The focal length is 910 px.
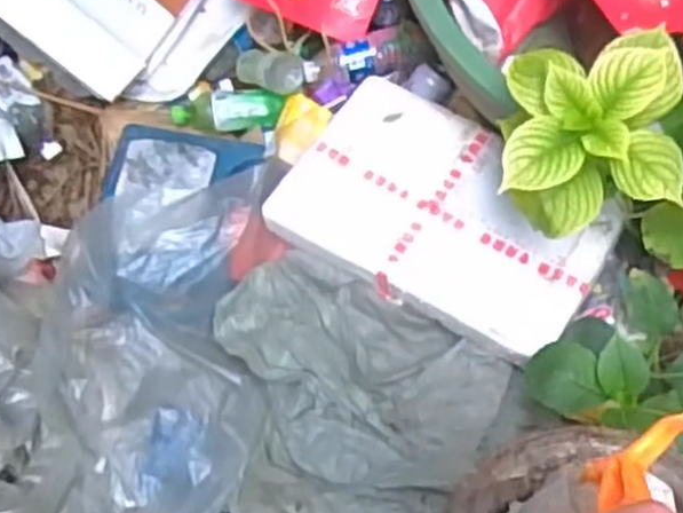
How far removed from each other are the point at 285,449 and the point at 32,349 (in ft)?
1.200

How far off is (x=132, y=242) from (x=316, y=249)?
9.47 inches

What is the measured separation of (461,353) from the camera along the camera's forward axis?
3.913ft

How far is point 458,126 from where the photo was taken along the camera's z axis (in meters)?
1.266

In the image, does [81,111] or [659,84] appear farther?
[81,111]

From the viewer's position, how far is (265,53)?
4.522ft

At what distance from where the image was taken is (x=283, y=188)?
50.10 inches

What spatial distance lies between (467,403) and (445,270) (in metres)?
0.174

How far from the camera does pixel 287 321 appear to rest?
1.266 m

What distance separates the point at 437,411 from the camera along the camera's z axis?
1.158m

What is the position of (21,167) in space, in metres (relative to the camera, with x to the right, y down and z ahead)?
(-0.469, -0.134, 1.421)

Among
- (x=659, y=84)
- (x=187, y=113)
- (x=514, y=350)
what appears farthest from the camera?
(x=187, y=113)

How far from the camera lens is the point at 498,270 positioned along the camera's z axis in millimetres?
1190

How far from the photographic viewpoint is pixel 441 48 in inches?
46.24

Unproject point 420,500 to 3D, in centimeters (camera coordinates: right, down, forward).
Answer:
(9.6, 28.5, 107.0)

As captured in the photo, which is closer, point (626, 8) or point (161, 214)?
point (626, 8)

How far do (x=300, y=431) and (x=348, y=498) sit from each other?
12.4 centimetres

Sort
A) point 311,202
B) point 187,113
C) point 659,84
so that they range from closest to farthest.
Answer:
point 659,84 < point 311,202 < point 187,113

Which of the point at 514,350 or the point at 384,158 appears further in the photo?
the point at 384,158

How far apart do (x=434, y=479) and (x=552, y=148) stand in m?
0.417

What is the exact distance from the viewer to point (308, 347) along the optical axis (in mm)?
1220

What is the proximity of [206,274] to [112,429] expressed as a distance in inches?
9.05

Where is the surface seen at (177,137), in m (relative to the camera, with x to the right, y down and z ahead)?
(-0.232, -0.173, 1.354)
